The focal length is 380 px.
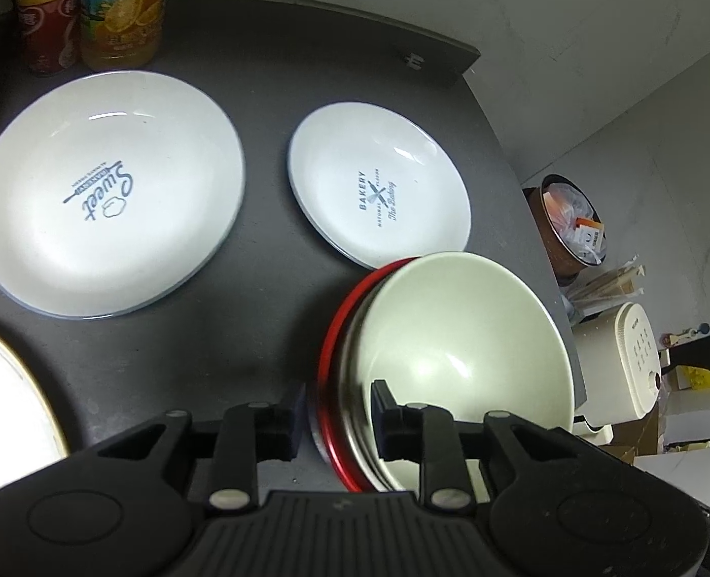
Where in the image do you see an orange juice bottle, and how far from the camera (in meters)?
(121, 11), 0.195 meters

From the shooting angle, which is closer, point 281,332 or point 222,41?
point 281,332

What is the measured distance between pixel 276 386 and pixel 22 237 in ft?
0.694

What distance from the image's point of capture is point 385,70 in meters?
0.416

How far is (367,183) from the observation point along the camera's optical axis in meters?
0.329

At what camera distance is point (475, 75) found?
1.741 feet

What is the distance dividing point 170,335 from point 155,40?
10.66 inches

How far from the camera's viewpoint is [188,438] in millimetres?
84

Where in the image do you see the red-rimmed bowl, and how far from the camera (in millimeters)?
(332, 346), 178 millimeters

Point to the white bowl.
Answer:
(461, 336)

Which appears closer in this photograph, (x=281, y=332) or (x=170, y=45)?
(x=281, y=332)

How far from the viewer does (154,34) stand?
25.0 cm

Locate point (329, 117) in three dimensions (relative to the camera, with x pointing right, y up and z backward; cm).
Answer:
(-2.1, 14.9, -30.6)

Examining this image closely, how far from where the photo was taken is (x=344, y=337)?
175 mm

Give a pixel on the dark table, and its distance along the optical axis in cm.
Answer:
[253,306], 25.5 cm

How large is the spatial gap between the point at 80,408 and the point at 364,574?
22.4 centimetres

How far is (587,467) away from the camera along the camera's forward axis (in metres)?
0.061

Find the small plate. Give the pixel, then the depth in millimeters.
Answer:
(380, 199), 330 millimeters

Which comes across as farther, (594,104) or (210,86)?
(594,104)

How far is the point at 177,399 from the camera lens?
0.697 ft

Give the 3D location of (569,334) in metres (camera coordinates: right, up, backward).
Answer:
(0.265, -0.055, -0.411)

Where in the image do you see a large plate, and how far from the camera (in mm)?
(109, 214), 223 mm

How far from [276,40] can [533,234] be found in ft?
1.264
